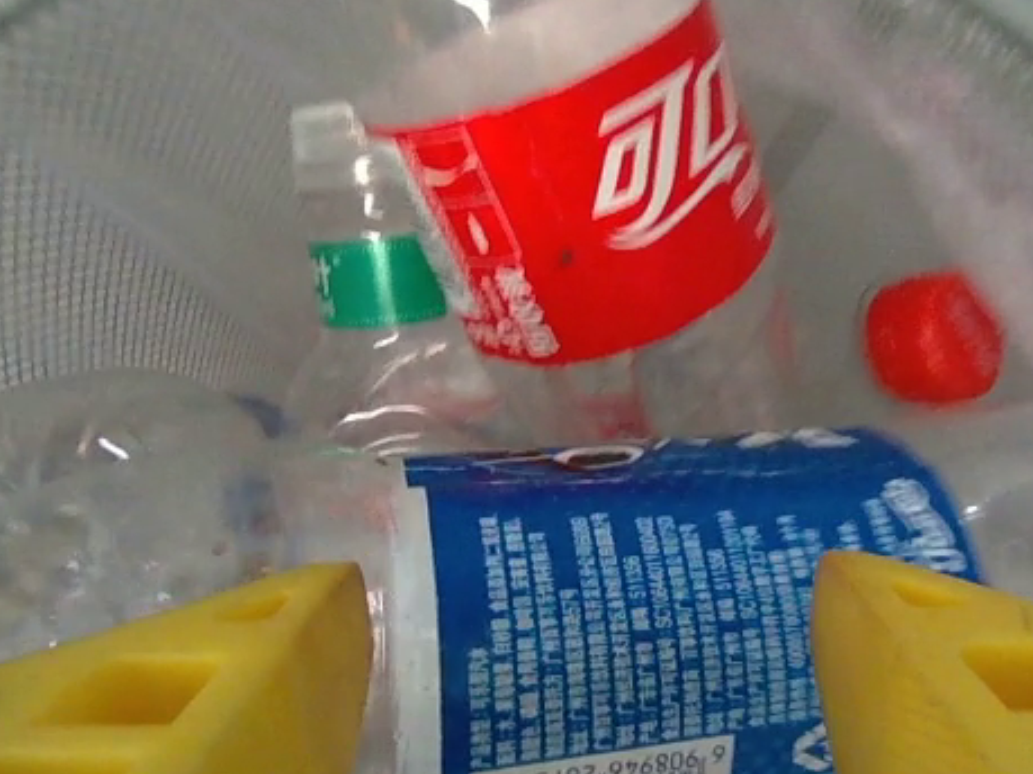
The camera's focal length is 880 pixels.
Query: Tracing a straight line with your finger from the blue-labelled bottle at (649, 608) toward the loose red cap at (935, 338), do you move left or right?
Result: right
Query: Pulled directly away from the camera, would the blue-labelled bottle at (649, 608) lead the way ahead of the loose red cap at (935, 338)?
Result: no
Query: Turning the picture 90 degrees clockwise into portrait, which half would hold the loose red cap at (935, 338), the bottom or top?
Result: bottom
